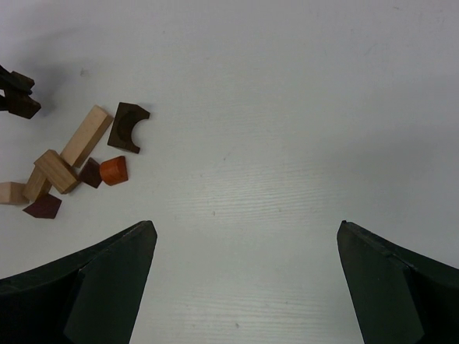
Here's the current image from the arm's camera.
- Is the reddish-orange block at column 112, row 169 on the left or right of the gripper as seen in the photo?
= left
- need to line the fingers up with the reddish-brown block at column 47, row 205, which way, left or right?
= left
- Give me the range from the camera to the reddish-brown block at column 47, row 205. (in centimeters) Just the number.
= 43
- Is the reddish-orange block at column 112, row 169 beyond where the jaws end up after a 50 cm advance along their pointing direction? Return a boolean.
= false
